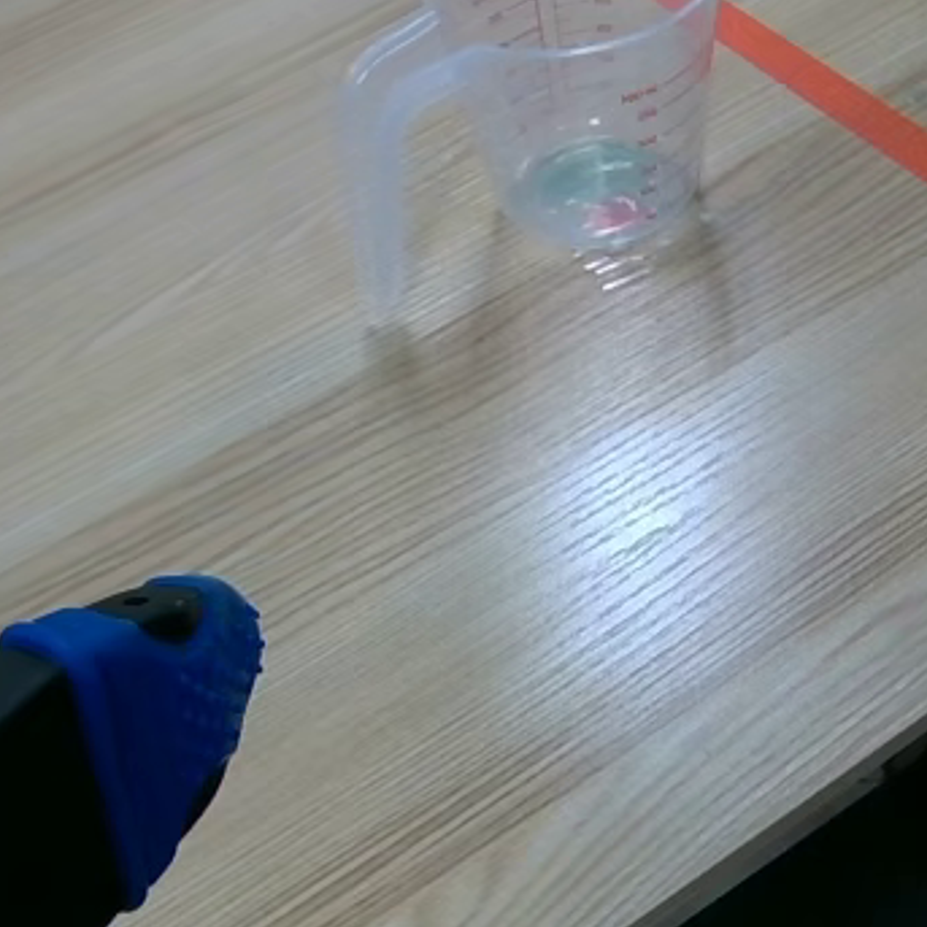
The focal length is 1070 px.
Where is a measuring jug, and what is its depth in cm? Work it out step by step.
Pixel: (577, 79)
Opposite edges: (344, 112), (704, 112)
Apparent size = 704 - 344 = 360 px
Physical size ≈ 11.3 cm
Depth = focal length · physical size / apparent size = 1070 · 11.3 / 360 = 33.6 cm
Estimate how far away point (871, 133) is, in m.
0.39
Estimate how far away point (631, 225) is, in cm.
36.3
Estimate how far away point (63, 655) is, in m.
0.09
